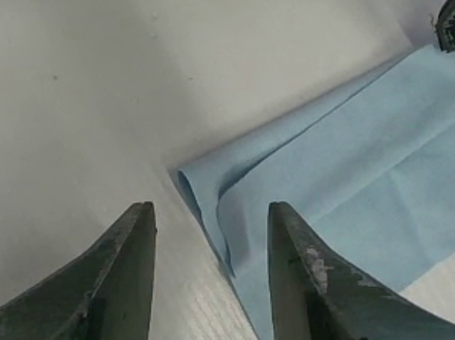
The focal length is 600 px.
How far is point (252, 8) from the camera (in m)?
0.21
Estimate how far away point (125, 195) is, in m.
0.18
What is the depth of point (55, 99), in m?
0.18
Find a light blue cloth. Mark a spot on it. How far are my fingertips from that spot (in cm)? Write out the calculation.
Where the fingertips would meet: at (209, 215), depth: about 14.9 cm
Light blue cloth: at (400, 163), depth: about 21.1 cm
Ahead = object depth - fingertip depth = 21.1 - 14.9 = 6.2 cm
Right of the fingertips: about 6.7 cm
Down from the fingertips: about -1.0 cm
Distance = sqrt(ahead^2 + right^2 + down^2) = sqrt(6.2^2 + 6.7^2 + (-1.0)^2) = 9.2 cm
